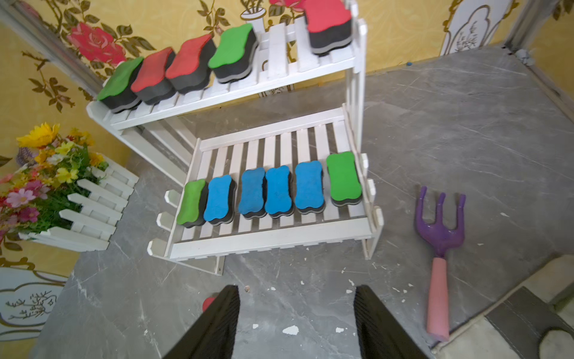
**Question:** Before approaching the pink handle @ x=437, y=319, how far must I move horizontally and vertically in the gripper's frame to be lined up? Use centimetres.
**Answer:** Right 19.6 centimetres, down 19.5 centimetres

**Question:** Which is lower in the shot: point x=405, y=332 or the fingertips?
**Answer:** Point x=405, y=332

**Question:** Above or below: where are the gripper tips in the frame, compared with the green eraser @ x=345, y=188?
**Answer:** Below

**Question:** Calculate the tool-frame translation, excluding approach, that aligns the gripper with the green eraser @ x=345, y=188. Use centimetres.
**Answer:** Right 6.5 centimetres, down 3.6 centimetres

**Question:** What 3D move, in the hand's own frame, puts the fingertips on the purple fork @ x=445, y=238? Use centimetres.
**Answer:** Right 25.0 centimetres, down 14.1 centimetres, forward 19.9 centimetres

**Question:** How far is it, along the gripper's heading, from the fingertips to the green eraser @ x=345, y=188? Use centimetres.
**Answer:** Roughly 16.4 centimetres

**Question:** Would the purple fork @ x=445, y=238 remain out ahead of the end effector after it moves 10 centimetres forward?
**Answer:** Yes

